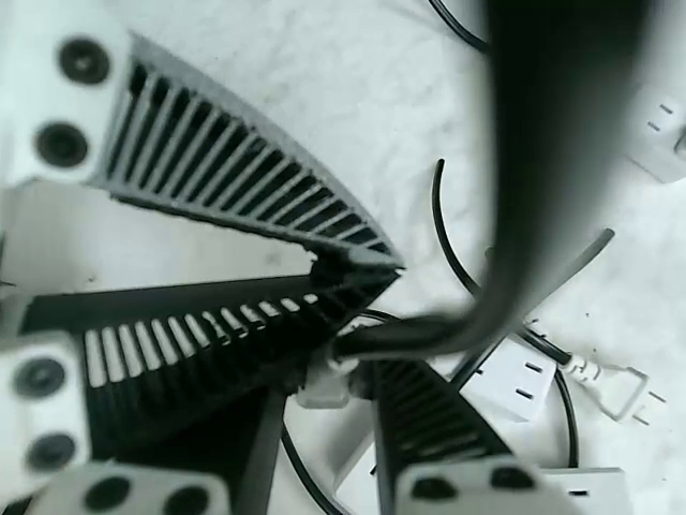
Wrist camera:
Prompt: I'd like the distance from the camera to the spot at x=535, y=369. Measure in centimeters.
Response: Looking through the camera, the spot at x=535, y=369 is about 20.2 cm away.

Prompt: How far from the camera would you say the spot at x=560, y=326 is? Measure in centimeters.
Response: The z-distance from the camera to the spot at x=560, y=326 is 22.5 cm.

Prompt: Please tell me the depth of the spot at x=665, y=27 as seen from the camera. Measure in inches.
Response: The distance between the lens and the spot at x=665, y=27 is 11.2 in.

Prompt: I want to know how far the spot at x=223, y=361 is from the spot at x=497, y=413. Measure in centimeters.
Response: The estimated distance from the spot at x=497, y=413 to the spot at x=223, y=361 is 16.1 cm.

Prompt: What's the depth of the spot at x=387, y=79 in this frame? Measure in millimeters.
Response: In camera coordinates, the spot at x=387, y=79 has a depth of 264 mm.

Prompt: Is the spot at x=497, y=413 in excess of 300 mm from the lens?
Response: No.

